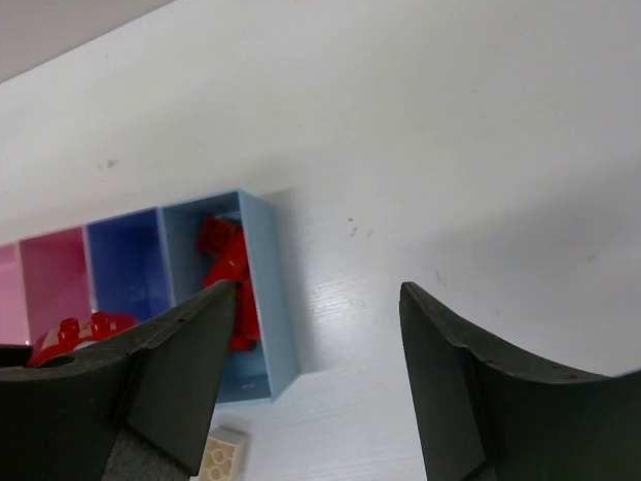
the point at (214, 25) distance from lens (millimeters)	415
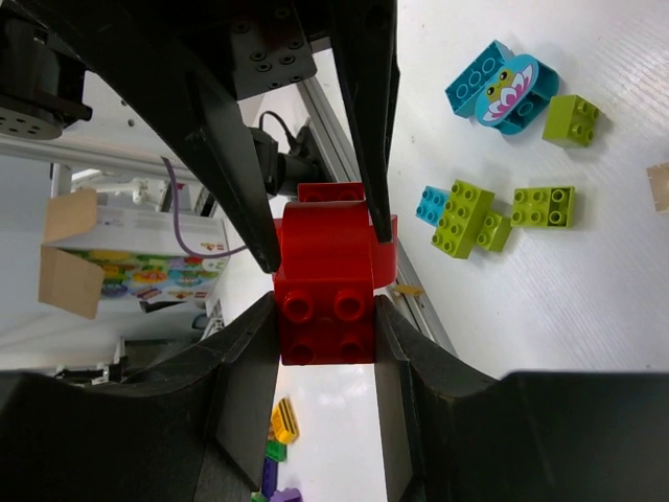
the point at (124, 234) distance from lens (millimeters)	820
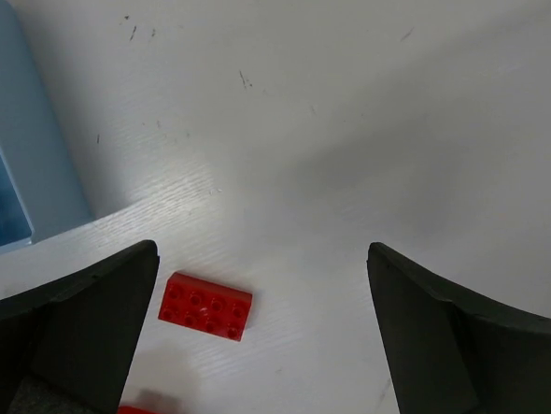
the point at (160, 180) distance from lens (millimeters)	273
